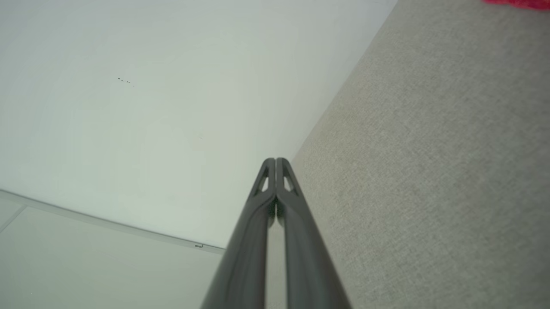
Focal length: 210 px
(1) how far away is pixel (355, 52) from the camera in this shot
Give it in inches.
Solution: Somewhere near 22.0 in.
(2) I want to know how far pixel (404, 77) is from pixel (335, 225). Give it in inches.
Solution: Around 7.3 in.
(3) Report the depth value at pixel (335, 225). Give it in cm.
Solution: Looks like 24.6 cm.
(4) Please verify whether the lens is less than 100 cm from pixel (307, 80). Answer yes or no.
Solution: yes
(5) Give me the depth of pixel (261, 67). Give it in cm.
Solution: Looks like 58.5 cm.
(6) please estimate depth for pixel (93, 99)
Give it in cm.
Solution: 61.7 cm from the camera.
